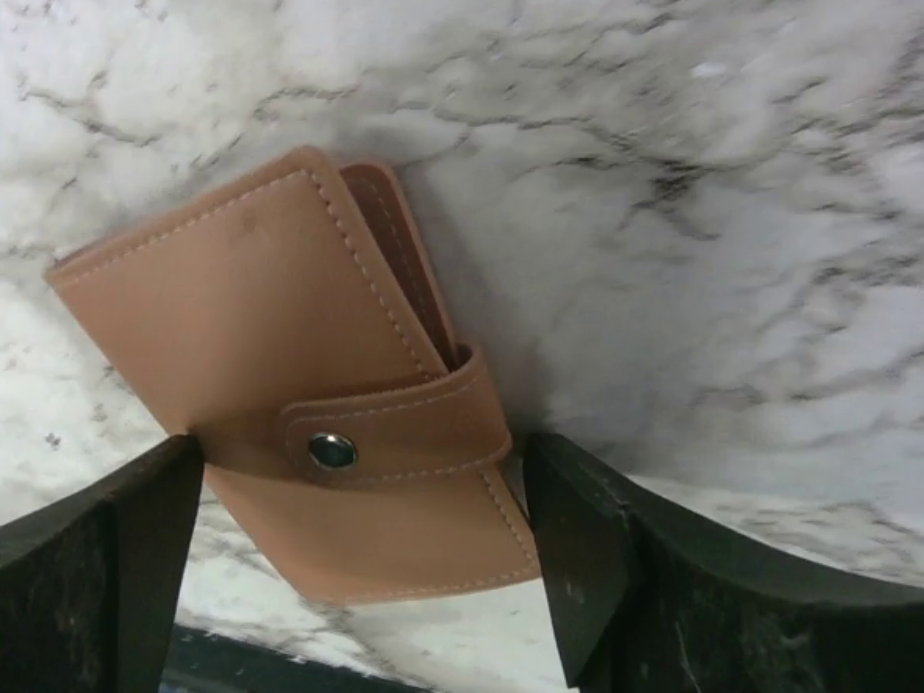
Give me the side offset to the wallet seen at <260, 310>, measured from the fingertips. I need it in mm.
Left 18 mm.
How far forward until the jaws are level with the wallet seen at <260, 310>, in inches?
0.2 in.
